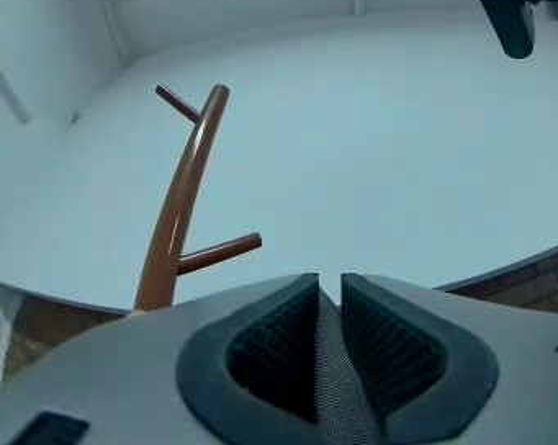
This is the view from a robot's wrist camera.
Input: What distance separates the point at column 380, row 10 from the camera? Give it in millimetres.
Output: Looks like 1146 millimetres.
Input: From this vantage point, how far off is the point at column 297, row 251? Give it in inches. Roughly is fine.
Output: Looks like 20 inches.
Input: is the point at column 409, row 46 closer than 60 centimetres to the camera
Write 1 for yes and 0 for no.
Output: 0
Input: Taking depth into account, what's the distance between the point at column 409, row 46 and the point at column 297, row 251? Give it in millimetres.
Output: Around 1080 millimetres, point to point.
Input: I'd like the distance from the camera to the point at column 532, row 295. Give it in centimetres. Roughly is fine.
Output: Maybe 42 centimetres.
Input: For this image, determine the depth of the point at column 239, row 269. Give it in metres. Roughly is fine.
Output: Roughly 0.53 metres from the viewpoint.
